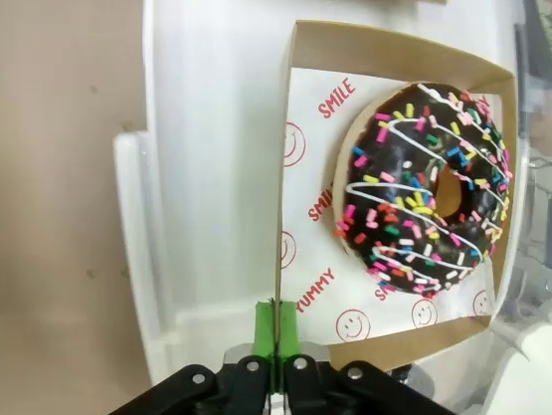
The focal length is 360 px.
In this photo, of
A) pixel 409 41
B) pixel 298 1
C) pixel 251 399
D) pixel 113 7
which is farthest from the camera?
pixel 298 1

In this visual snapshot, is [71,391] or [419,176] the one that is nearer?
[419,176]

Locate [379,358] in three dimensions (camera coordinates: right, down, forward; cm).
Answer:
(4.8, 6.9, 15.0)

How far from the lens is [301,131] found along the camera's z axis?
13.9cm

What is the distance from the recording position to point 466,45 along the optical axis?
226 mm

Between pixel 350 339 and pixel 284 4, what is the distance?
0.568 feet

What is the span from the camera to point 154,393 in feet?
0.265

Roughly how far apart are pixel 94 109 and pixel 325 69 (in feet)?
0.359

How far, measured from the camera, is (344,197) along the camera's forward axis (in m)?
0.128

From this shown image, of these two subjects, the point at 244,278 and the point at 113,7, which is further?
the point at 244,278

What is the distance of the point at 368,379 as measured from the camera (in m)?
0.087

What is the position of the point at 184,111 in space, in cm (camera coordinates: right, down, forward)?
(-4.4, -4.6, 16.4)

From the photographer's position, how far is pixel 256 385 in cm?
8.5

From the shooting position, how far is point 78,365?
6.98 inches

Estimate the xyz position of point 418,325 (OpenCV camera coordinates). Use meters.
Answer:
(0.072, 0.059, 0.164)

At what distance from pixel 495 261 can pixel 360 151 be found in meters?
0.102

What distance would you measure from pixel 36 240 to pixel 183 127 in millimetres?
97

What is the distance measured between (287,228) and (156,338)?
88 millimetres

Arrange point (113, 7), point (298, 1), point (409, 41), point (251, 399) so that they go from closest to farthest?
point (251, 399)
point (409, 41)
point (113, 7)
point (298, 1)

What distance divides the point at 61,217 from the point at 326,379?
14.7 centimetres

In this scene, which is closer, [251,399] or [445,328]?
[251,399]

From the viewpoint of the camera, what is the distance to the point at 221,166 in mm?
179

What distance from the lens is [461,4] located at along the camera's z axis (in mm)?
217
